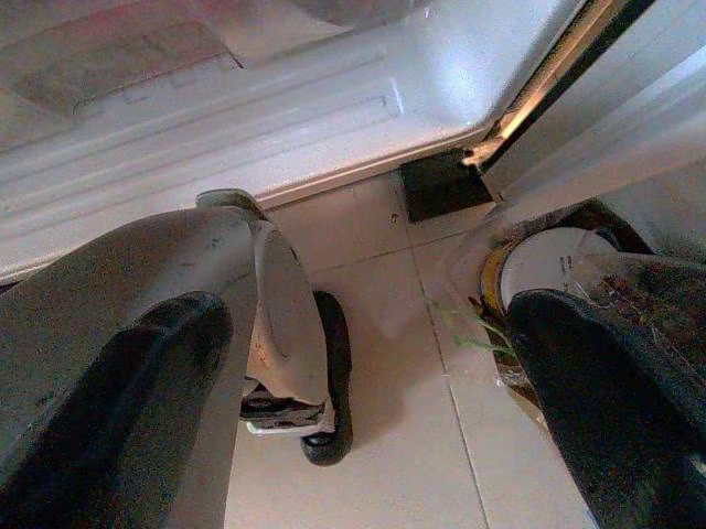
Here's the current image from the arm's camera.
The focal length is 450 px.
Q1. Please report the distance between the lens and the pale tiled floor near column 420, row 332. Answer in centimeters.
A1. 56.1cm

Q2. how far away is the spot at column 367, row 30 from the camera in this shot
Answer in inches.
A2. 15.9in

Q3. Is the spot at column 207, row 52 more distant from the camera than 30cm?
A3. yes

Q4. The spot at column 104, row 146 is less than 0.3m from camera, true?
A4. no

